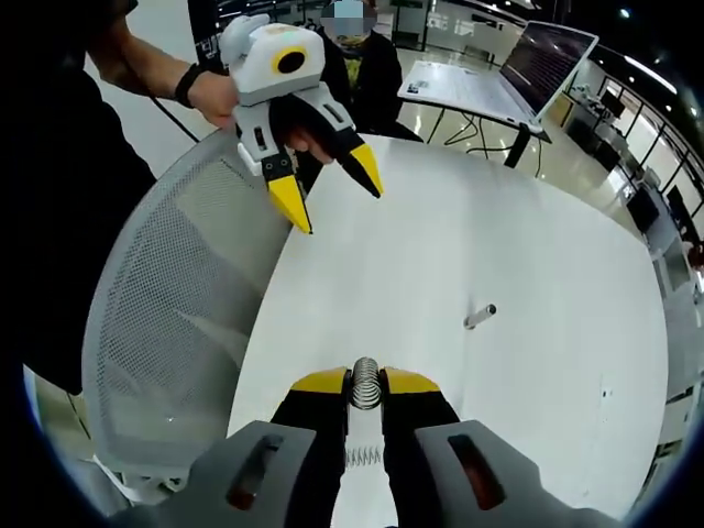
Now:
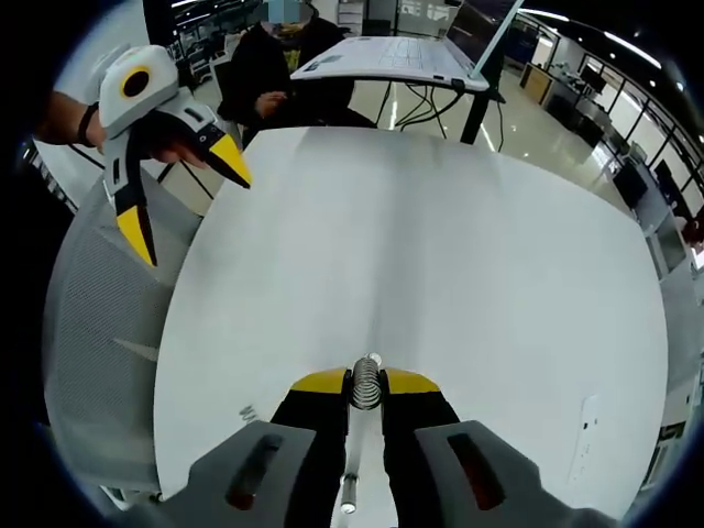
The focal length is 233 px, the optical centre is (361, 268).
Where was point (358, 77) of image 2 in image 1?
[451, 109]
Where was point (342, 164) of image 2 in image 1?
[428, 176]
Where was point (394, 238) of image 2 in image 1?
[476, 237]
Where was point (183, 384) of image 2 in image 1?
[291, 353]
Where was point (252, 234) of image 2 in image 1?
[364, 222]
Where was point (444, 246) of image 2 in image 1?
[509, 247]
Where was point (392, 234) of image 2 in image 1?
[474, 235]
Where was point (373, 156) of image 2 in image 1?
[450, 173]
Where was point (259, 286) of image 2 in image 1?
[378, 264]
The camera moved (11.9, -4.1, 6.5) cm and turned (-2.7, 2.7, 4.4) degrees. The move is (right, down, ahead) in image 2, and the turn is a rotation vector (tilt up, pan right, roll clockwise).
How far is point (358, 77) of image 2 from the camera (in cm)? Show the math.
Same point in image 1: (451, 109)
Lens distortion: too large to triangulate
Depth ≈ 22.8 cm
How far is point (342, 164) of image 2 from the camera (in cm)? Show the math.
Same point in image 1: (428, 176)
Lens distortion: too large to triangulate
Depth ≈ 32.3 cm
